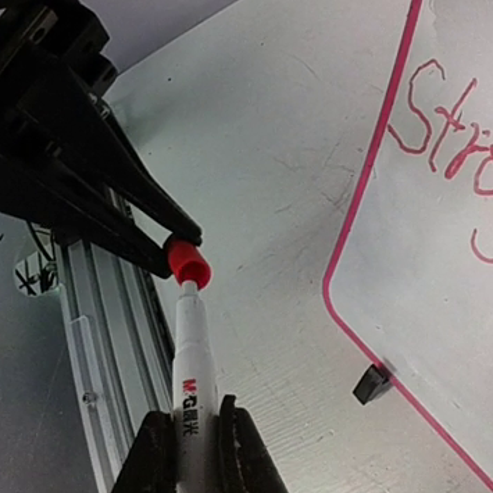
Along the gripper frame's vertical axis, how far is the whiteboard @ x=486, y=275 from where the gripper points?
down: 4.6 cm

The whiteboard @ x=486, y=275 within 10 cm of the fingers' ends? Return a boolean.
false

